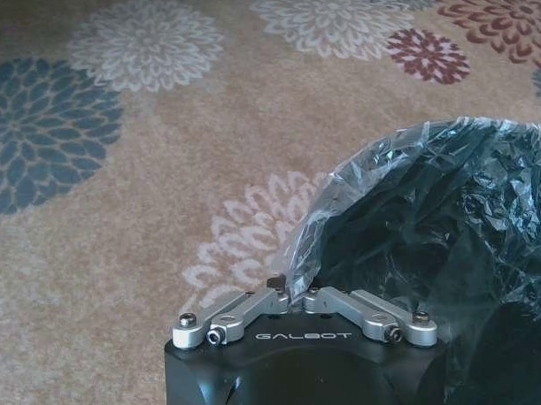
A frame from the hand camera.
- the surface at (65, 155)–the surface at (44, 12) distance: 431 millimetres
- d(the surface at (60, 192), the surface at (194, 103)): 295 millimetres
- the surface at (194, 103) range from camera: 705 millimetres
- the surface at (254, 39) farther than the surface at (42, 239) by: 298 millimetres
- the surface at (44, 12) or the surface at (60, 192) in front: the surface at (60, 192)
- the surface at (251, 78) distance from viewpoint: 762 millimetres
